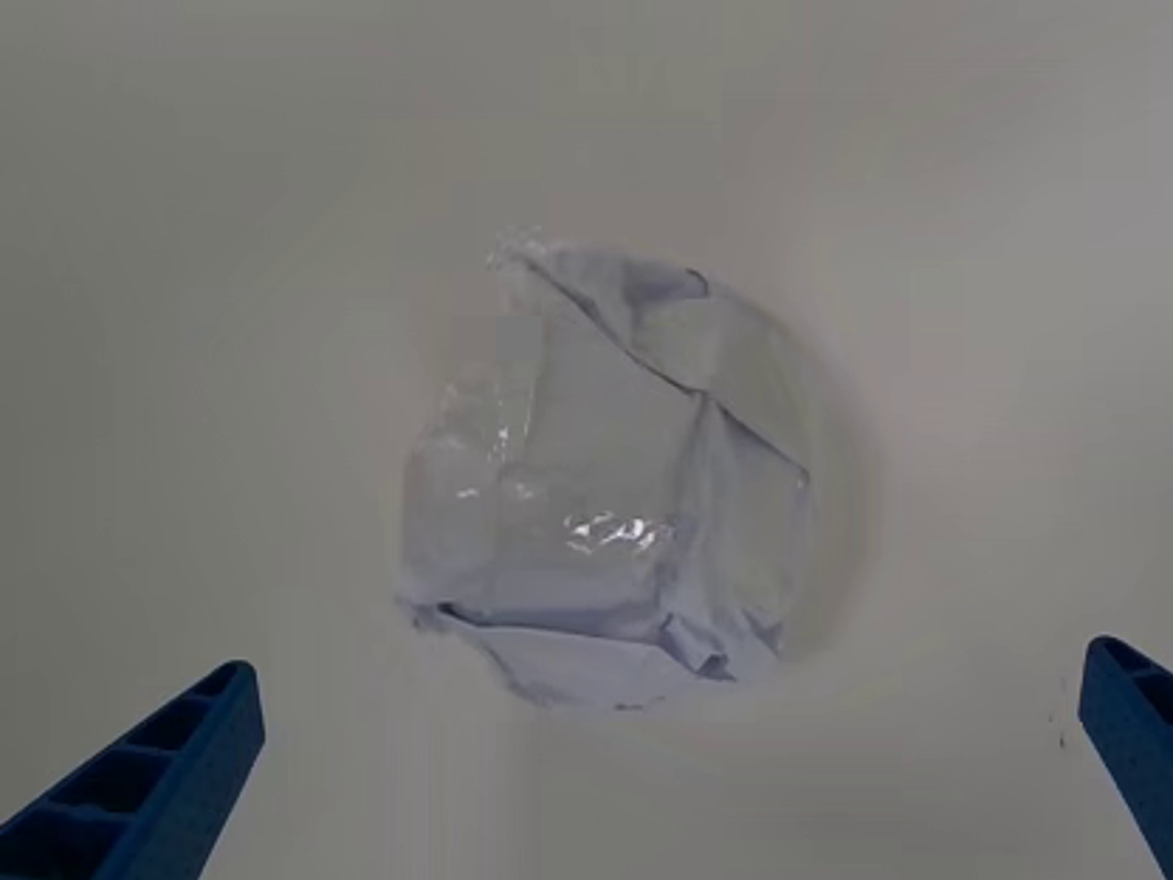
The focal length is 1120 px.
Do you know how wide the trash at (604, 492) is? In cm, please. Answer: 6.3 cm
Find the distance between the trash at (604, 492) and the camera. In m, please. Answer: 0.161 m
